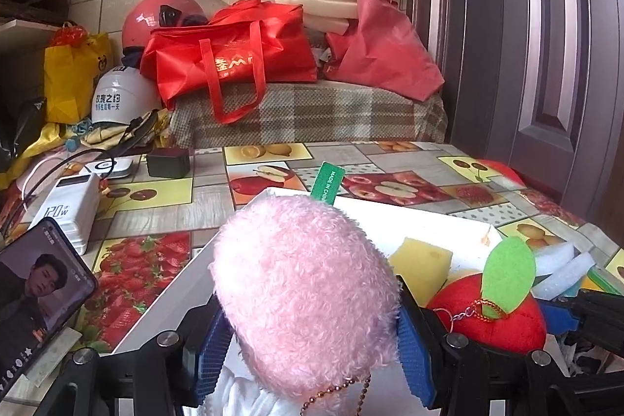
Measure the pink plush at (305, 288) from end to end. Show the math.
Actual span ≈ 5.3 cm
Edges: (229, 321), (384, 256)
Span in pixels = √((384 − 229)² + (321 − 256)²) = 168 px
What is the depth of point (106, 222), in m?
0.30
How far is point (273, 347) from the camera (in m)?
0.08
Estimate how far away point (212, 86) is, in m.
0.59
